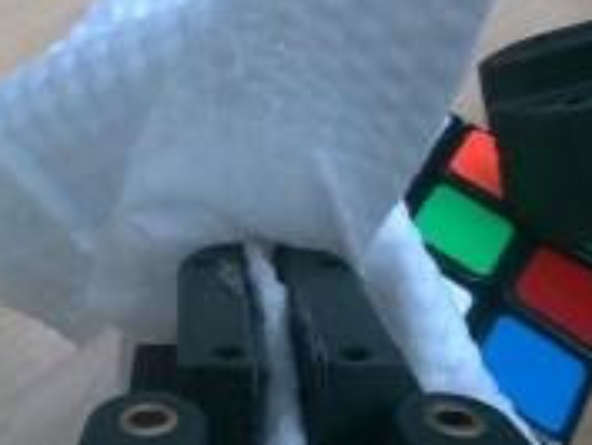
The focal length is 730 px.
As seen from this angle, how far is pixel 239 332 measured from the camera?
2.93 inches

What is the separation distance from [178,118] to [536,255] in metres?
0.067

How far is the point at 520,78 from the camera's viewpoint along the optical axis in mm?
137

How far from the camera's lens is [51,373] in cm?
14.4

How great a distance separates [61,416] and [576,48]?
0.381ft

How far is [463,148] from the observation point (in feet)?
0.446

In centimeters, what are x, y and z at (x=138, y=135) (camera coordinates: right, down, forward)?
(-1.9, -1.1, 8.7)

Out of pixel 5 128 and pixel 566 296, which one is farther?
pixel 566 296

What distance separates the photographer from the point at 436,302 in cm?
8.7

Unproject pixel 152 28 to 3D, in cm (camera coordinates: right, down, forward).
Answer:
(-1.7, -2.2, 8.4)

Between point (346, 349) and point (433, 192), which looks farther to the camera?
point (433, 192)

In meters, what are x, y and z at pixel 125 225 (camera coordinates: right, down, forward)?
(-0.022, 0.000, 0.090)

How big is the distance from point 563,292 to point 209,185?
0.063 metres

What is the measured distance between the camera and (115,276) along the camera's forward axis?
94mm

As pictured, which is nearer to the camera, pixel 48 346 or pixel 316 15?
pixel 316 15

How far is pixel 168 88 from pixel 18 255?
0.034 meters

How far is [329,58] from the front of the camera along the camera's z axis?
7.9 centimetres

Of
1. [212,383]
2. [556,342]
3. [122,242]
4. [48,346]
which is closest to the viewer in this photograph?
[212,383]

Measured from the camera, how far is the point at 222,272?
86 mm

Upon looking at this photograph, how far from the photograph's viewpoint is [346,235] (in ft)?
0.282

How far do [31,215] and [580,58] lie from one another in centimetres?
9.6

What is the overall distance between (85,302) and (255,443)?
40 mm

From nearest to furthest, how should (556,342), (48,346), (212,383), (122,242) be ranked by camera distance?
(212,383) < (122,242) < (556,342) < (48,346)
